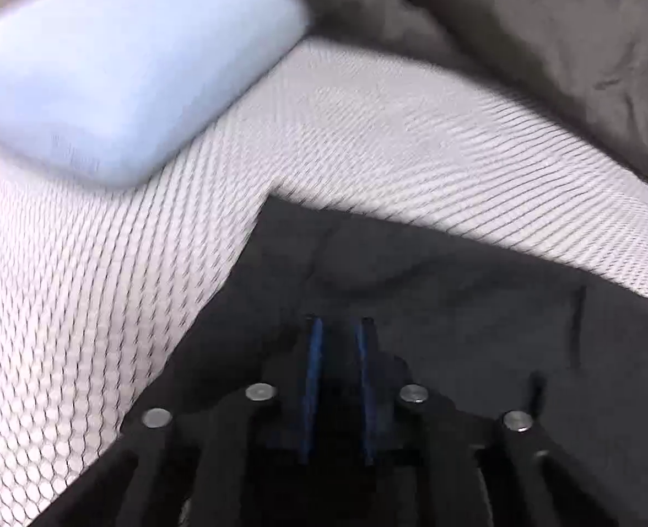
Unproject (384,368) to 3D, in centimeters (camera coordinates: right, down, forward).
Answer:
(1.7, 2.9, 9.1)

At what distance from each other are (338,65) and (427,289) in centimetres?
28.9

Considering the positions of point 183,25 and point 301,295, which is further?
point 183,25

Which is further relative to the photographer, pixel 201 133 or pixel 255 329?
pixel 201 133

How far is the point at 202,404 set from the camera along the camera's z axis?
0.125 metres

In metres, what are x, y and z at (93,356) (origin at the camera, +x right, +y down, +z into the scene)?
(-0.113, 0.047, 0.134)

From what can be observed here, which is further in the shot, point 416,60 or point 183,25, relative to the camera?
point 416,60

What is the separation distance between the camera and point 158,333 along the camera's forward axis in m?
0.149

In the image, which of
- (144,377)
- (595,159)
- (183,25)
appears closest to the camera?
(144,377)

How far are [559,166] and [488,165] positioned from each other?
0.099 m

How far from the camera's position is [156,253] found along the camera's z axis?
17.4 cm

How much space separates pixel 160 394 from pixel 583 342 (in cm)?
21.9

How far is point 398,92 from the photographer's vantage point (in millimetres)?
308

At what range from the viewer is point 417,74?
1.115 ft

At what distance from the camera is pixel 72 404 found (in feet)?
0.389

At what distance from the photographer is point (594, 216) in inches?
9.29

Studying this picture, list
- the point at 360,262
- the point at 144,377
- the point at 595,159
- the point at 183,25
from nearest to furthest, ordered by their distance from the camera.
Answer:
the point at 144,377, the point at 360,262, the point at 183,25, the point at 595,159

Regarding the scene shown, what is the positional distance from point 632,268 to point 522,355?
17.9 cm

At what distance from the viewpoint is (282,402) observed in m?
0.076

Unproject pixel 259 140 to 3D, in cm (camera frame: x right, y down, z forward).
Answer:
(-5.0, -9.2, 24.4)

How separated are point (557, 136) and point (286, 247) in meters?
0.344

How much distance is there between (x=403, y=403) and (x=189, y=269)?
137mm

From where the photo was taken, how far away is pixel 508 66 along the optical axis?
30.9 centimetres
